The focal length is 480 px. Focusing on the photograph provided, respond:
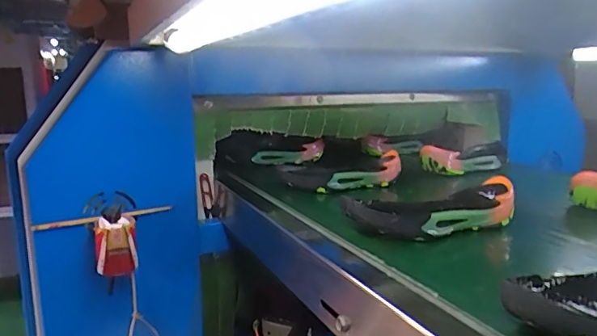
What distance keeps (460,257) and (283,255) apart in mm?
230

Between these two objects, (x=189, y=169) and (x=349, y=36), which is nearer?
(x=349, y=36)

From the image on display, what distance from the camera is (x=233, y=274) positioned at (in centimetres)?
102.6

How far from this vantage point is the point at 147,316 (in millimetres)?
972

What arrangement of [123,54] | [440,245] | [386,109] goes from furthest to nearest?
1. [386,109]
2. [123,54]
3. [440,245]

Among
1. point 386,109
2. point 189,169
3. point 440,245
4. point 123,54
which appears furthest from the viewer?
point 386,109

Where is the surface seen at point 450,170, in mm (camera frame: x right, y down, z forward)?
(309, 6, 987)

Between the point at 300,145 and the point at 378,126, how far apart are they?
192 mm

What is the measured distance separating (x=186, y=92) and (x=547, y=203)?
65.0 cm

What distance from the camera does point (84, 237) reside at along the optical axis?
2.889ft

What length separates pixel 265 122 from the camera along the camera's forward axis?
0.997m

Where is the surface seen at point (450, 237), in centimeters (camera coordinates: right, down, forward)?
(19.5, 8.9, 62.4)

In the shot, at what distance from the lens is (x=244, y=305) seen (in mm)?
1055

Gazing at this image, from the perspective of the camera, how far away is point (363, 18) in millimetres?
751

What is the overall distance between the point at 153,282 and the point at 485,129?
2.727 ft

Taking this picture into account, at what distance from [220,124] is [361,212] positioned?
17.75 inches

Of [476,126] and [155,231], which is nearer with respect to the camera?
[155,231]

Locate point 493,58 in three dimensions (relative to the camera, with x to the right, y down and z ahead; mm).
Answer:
(435, -245, 1082)

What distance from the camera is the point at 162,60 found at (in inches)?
36.34

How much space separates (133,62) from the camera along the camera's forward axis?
2.760ft

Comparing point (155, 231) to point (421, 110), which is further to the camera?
point (421, 110)

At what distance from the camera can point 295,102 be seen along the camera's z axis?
1.025 metres

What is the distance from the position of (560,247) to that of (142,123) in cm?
77.1
